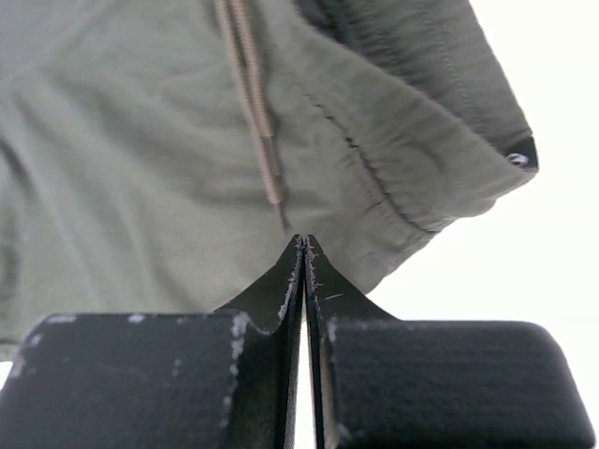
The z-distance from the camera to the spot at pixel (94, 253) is 28.2 cm.
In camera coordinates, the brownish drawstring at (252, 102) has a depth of 19.2 cm.
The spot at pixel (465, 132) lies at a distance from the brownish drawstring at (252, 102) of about 11.1 cm.
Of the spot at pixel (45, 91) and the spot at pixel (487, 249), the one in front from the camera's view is the spot at pixel (487, 249).
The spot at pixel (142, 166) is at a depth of 24.4 cm.
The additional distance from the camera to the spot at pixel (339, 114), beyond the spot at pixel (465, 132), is 2.8 cm.
